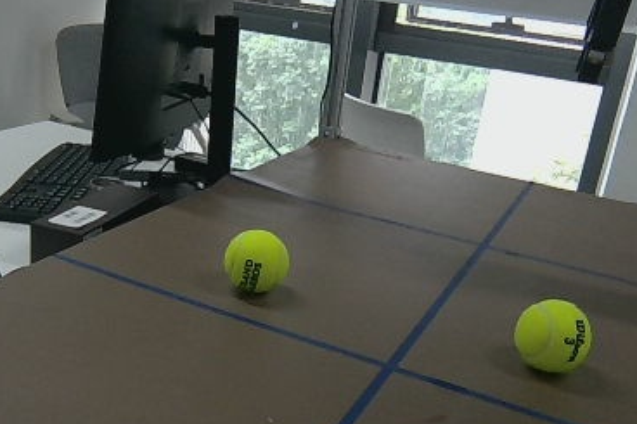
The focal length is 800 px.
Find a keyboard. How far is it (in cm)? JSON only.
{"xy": [66, 172], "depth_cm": 145.9}
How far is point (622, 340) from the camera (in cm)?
84.9
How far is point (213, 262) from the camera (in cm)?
92.9
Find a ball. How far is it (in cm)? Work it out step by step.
Location: (554, 336)
Endpoints: (553, 300), (553, 372)
Size in pixels = 372 - 300 = 72 px
True size: about 6.8 cm
Distance from the camera = focal length * true size / size in pixels = 800 * 6.8 / 72 = 75.6 cm
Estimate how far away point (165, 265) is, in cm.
90.3
